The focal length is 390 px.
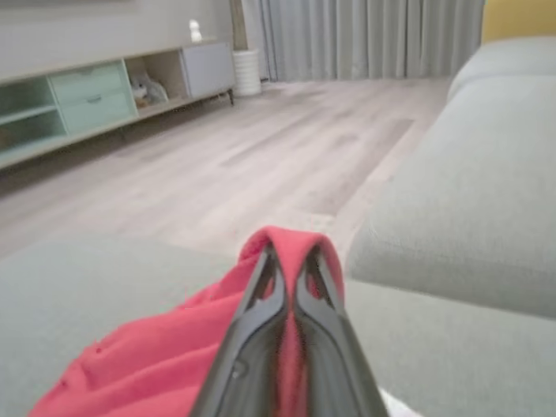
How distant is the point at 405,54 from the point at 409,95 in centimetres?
80.5

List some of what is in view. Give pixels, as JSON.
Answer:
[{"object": "red fabric", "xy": [159, 386]}]

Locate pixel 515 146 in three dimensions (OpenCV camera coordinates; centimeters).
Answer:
(38.2, -10.0, 61.7)

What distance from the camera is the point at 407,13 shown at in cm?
312.6

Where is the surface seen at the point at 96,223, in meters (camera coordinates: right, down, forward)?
(-0.655, 0.057, 1.417)

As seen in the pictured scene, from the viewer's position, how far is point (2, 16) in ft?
6.376

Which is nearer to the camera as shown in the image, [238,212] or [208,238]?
[208,238]

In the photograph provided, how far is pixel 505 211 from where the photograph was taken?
46.8 cm

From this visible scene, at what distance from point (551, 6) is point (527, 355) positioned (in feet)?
8.134

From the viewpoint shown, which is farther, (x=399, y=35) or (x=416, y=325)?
(x=399, y=35)

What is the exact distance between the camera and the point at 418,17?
122.09 inches

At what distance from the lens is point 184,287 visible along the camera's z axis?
1.249 feet

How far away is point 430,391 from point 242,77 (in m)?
3.196

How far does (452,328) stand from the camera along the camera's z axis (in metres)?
0.290

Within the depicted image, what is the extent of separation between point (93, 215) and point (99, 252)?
1.125 metres

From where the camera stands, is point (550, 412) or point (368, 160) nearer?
point (550, 412)

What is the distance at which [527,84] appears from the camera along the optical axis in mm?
1007

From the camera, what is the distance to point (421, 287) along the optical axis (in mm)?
456
